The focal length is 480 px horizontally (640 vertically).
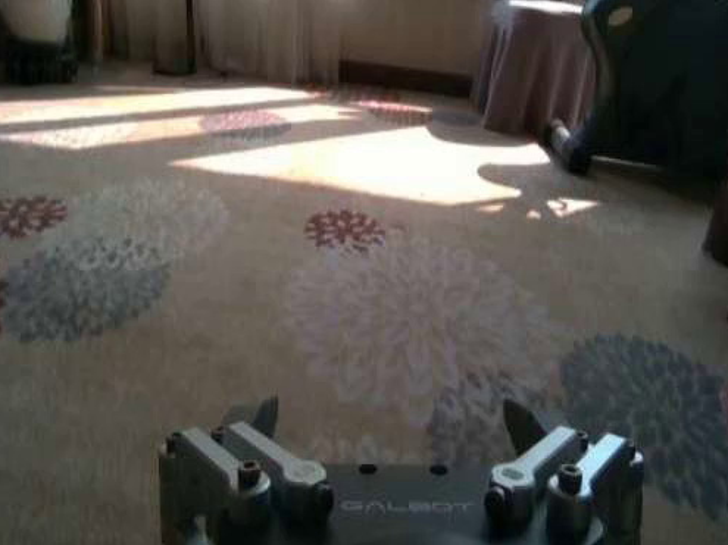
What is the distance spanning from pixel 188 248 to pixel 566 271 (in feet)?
3.028

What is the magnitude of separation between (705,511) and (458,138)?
4.968ft

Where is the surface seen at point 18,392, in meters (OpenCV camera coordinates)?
(-0.533, 0.139, 0.743)

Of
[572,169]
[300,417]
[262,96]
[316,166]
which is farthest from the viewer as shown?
[262,96]

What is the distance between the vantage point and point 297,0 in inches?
97.79

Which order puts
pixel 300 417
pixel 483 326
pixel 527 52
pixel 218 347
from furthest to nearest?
1. pixel 527 52
2. pixel 483 326
3. pixel 218 347
4. pixel 300 417

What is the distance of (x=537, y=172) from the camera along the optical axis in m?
1.770

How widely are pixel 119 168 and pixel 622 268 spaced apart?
1.460m

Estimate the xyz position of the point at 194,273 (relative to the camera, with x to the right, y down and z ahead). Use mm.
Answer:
(-366, 1, 1042)

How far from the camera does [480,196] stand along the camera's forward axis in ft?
5.018

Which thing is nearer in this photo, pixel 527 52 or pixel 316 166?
pixel 316 166

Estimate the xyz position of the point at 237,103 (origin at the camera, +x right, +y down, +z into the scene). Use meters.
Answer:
(-0.569, -0.574, 2.144)

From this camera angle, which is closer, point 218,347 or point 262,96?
point 218,347

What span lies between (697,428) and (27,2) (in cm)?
254.5

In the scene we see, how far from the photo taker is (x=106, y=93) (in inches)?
82.41

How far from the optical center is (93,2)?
2.516 m

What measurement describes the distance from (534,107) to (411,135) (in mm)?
605

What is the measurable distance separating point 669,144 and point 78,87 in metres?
2.525

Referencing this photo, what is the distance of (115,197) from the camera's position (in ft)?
4.265

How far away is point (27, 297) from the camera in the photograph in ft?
3.030

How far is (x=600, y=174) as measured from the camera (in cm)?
181.4

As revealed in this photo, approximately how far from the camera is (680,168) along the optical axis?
1.868m

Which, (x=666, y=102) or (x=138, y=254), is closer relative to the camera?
(x=138, y=254)
